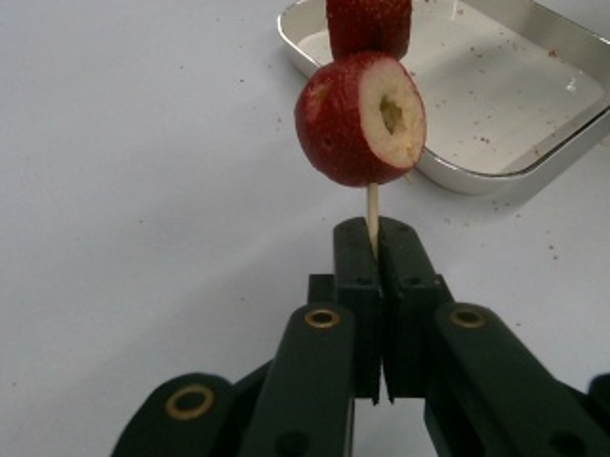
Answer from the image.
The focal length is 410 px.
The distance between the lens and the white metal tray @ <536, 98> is twenty-one centimetres.
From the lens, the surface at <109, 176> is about seventeen centimetres away.
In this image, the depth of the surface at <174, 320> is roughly thirteen centimetres.
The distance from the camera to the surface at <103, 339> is thirteen centimetres.
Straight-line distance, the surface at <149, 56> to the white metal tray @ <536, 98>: twenty centimetres.
